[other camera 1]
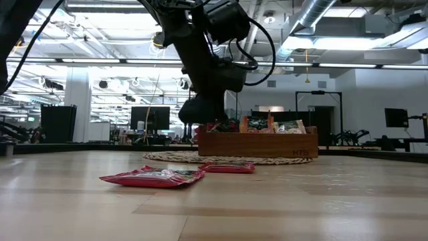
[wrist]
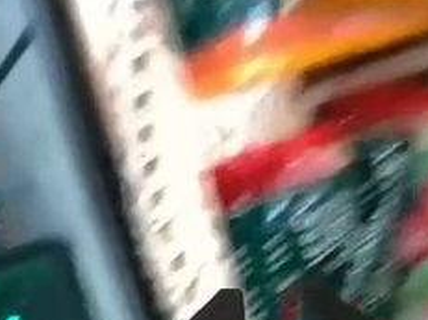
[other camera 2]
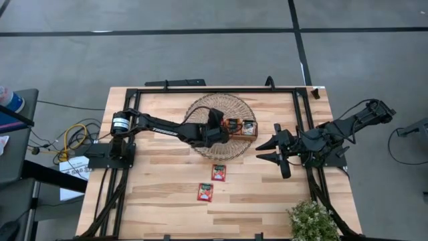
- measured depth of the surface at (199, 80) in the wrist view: 13 centimeters
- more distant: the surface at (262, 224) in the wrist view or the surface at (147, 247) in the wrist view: The surface at (147, 247) in the wrist view
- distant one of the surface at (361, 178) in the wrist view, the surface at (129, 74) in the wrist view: The surface at (129, 74) in the wrist view
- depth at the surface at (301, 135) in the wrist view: 13 centimeters
